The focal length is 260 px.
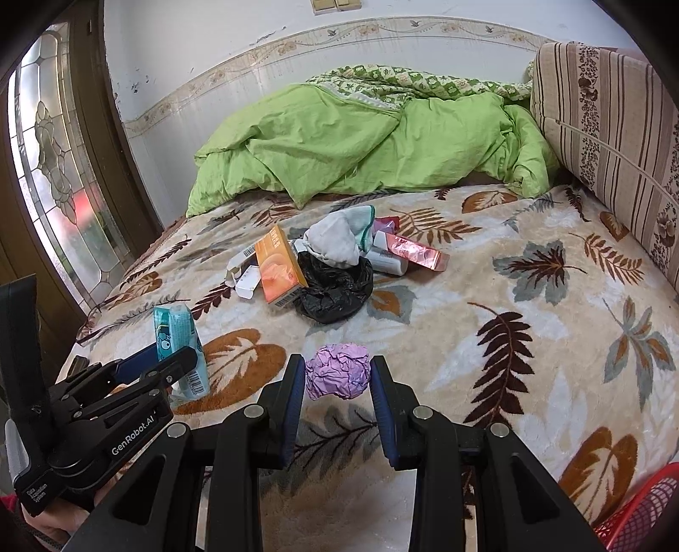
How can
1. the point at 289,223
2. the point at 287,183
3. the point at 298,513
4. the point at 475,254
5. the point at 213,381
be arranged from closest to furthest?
the point at 298,513 < the point at 213,381 < the point at 475,254 < the point at 289,223 < the point at 287,183

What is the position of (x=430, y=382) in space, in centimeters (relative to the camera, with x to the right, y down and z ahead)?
(8.0, 7.4, 19.8)

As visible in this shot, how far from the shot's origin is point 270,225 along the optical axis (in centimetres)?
53.6

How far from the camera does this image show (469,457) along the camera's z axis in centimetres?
6.2

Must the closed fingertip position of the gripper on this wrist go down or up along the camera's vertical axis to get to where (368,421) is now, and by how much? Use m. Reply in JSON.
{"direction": "down", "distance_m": 0.063}

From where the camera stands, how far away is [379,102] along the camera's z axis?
0.518 meters

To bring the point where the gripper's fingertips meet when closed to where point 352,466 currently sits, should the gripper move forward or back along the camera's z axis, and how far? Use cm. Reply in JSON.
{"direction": "forward", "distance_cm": 2.8}

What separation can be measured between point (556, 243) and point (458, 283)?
21.3 cm

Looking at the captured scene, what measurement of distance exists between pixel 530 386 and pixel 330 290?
8.37 inches

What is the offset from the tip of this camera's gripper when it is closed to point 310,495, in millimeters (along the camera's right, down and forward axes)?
(-19, 108, 15)

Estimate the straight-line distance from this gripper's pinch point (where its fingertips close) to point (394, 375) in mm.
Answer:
105

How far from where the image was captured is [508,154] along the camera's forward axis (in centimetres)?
49.2

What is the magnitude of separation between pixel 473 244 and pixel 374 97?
0.472 metres

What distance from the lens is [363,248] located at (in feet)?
1.053

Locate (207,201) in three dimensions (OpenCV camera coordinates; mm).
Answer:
(-394, -284, 704)

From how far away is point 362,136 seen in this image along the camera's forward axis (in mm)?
537

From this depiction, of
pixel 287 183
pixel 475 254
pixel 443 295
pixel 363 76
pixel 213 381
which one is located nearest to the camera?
pixel 213 381

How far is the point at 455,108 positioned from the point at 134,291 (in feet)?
2.929

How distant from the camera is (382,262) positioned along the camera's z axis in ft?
1.050

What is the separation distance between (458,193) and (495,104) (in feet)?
1.047

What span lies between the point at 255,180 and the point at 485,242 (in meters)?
0.525

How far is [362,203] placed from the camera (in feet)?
1.764

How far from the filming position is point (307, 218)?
519 millimetres

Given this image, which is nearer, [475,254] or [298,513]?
[298,513]

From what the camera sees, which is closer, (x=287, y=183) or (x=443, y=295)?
(x=443, y=295)

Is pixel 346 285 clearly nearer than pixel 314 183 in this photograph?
Yes

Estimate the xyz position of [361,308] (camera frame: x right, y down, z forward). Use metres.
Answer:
(0.030, 0.018, 0.294)
